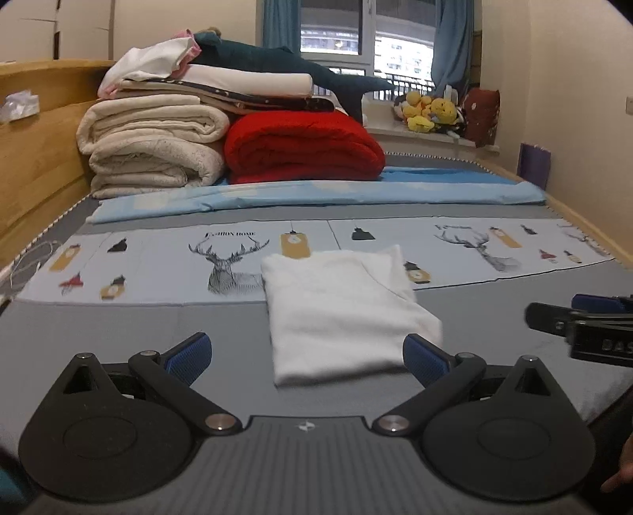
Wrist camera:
1. The red blanket at (x=305, y=147) to the light blue sheet at (x=317, y=194), how far?
20.1 centimeters.
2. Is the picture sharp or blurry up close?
Fairly sharp up close
3. What's the range from the camera to the light blue sheet at (x=317, y=194)?
91.1 centimeters.
4. In this picture, how far from the camera is the red blanket at (x=305, y=147)?
97.1 centimeters.
5. between the white garment at (x=340, y=309) and the surface at (x=211, y=101) which is further from camera
The surface at (x=211, y=101).
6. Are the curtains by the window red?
No, they're blue.
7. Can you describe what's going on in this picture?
A black gripper faces a folded white garment lying on a gray bed surface, with a deer-patterned runner, stacked folded bedding and a window with plush toys behind it.
